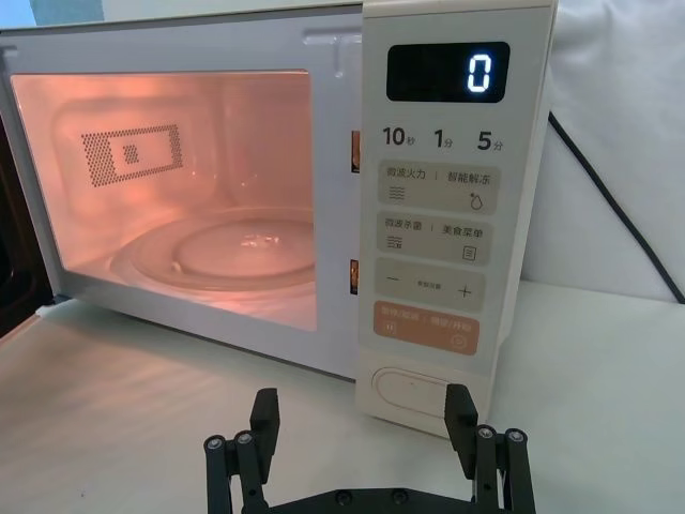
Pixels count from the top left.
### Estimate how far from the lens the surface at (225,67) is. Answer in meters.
0.224

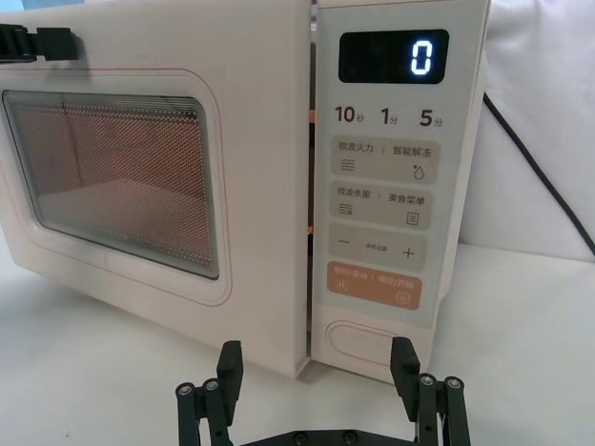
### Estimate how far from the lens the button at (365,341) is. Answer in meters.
0.248

